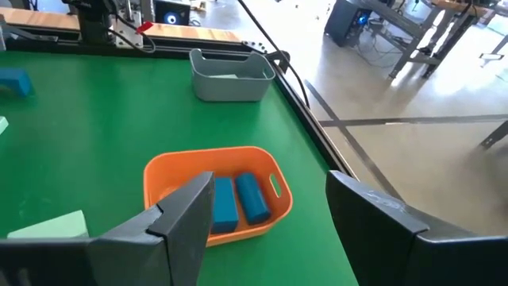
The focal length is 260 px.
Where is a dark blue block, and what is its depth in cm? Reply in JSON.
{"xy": [14, 79], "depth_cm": 36.4}
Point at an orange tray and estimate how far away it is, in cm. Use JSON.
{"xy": [175, 167], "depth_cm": 30.7}
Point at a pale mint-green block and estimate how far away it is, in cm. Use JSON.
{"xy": [66, 226], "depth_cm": 25.7}
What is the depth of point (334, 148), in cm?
44.1
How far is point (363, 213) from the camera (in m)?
0.08
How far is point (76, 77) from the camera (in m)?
0.44
